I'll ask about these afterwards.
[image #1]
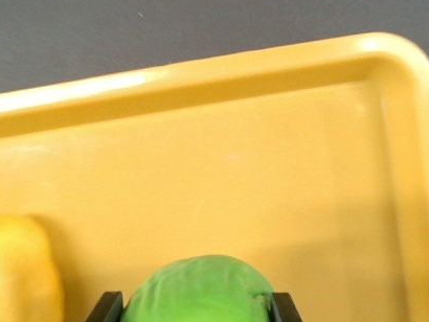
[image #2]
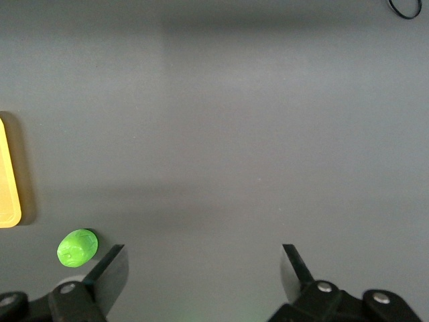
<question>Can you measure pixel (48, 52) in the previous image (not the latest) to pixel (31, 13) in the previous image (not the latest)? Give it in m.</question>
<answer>About 0.028 metres.</answer>
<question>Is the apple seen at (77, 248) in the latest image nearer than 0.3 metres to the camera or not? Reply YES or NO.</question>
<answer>NO</answer>
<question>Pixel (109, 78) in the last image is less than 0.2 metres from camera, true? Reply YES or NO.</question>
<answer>NO</answer>
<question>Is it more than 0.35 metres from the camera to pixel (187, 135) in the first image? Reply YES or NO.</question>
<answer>NO</answer>
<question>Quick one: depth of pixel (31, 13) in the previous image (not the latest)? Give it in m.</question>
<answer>Roughly 0.274 metres.</answer>
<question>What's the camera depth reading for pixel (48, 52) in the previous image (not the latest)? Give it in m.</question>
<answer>0.275 metres.</answer>
